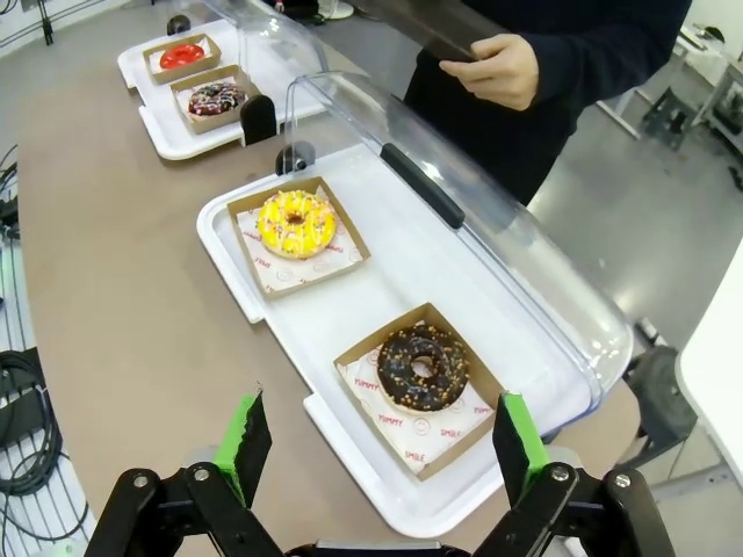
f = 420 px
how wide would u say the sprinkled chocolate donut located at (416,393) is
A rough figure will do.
9 centimeters.

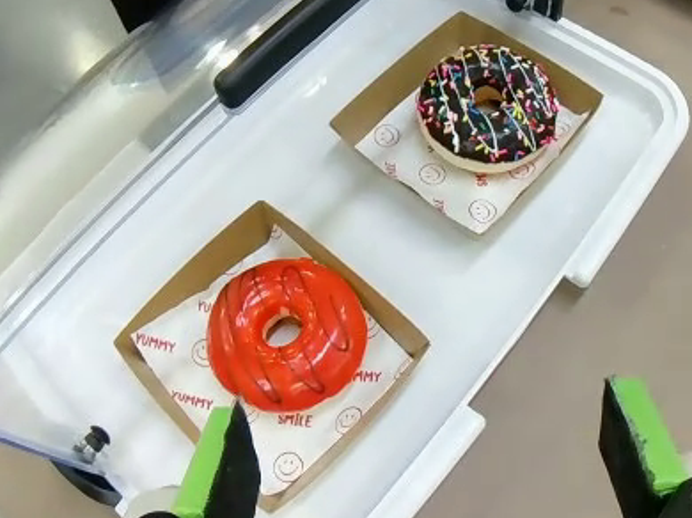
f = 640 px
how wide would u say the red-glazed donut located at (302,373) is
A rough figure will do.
9 centimeters.

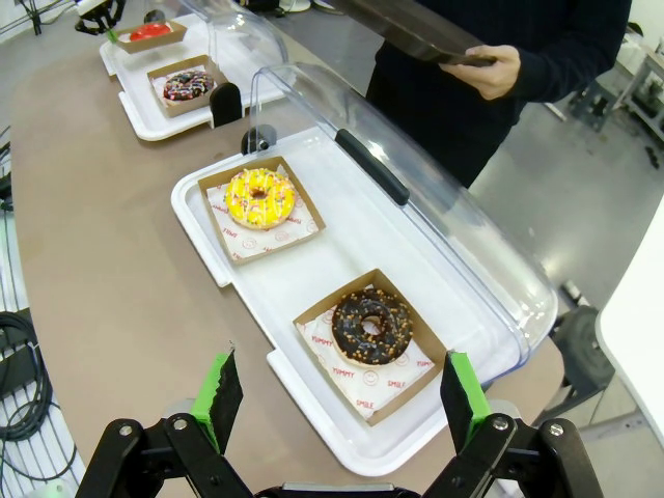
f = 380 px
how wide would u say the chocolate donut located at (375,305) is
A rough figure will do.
9 centimeters.

